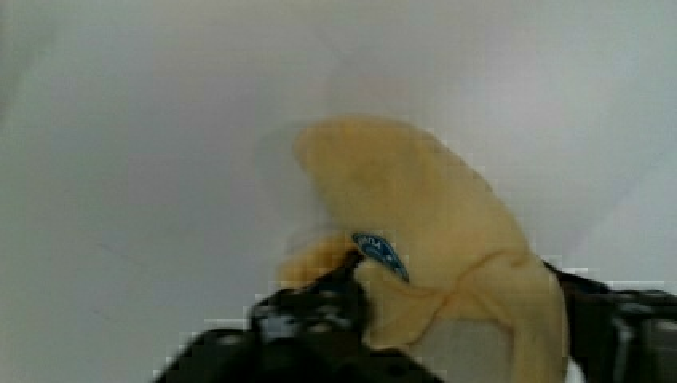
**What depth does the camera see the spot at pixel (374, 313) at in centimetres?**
15.6

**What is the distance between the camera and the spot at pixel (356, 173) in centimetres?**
16.6

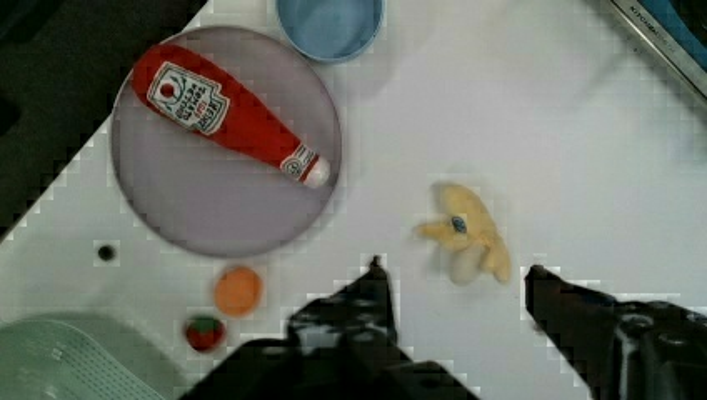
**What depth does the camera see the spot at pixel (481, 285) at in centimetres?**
58.1

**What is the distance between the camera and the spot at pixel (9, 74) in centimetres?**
124.1

